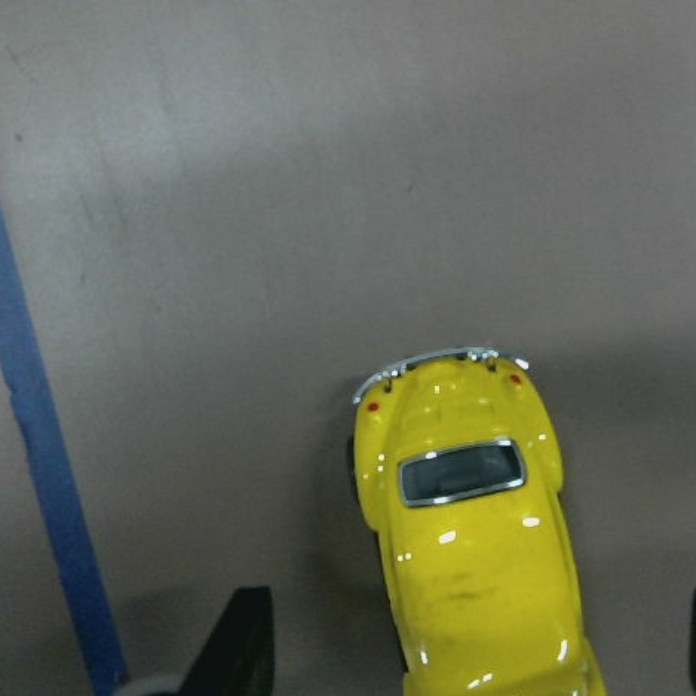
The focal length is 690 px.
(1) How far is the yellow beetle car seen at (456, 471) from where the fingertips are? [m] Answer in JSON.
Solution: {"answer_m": 0.040}
